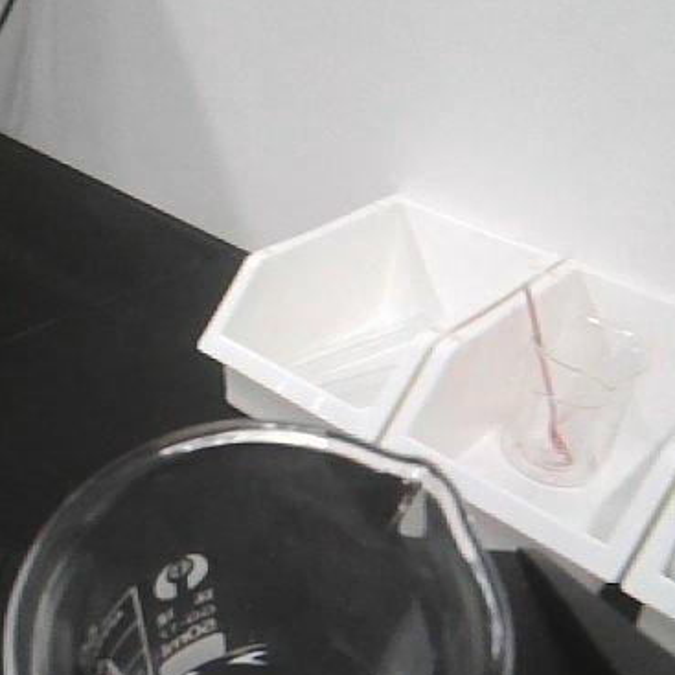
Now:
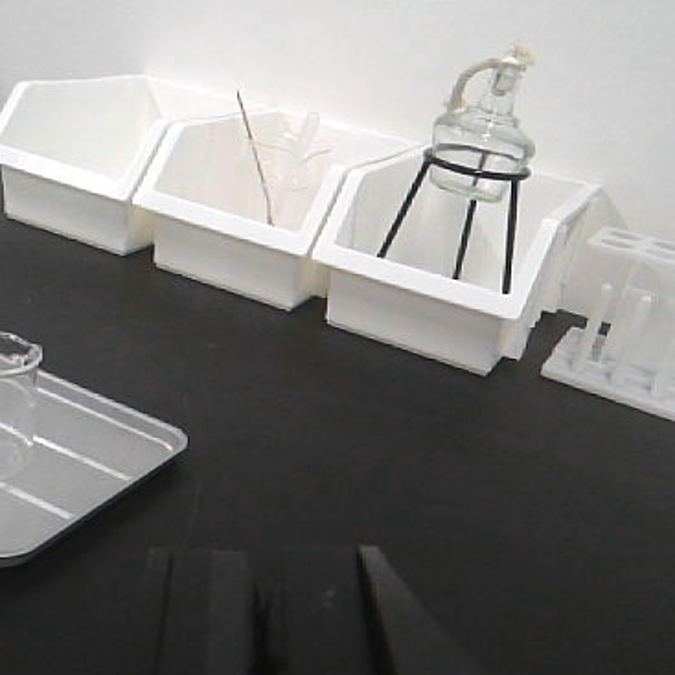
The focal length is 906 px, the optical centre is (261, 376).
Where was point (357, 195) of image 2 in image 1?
out of view
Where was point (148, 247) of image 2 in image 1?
hidden
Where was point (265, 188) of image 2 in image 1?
[552, 395]
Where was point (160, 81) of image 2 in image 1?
[420, 210]
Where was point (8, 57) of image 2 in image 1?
[241, 154]
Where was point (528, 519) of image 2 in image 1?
out of view
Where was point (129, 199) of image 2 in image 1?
[377, 441]
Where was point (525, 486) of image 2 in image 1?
out of view
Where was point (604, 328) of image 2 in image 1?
out of view
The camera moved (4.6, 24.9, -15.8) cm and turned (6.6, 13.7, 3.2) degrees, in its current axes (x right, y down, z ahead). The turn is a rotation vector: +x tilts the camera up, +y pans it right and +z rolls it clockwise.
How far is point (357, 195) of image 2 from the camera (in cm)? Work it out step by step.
Match in image 1: out of view, so can't triangulate
Depth by eye ~ 67.6 cm
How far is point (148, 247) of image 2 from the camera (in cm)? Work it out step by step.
Match in image 1: hidden, so can't triangulate
Depth by eye ~ 77.9 cm
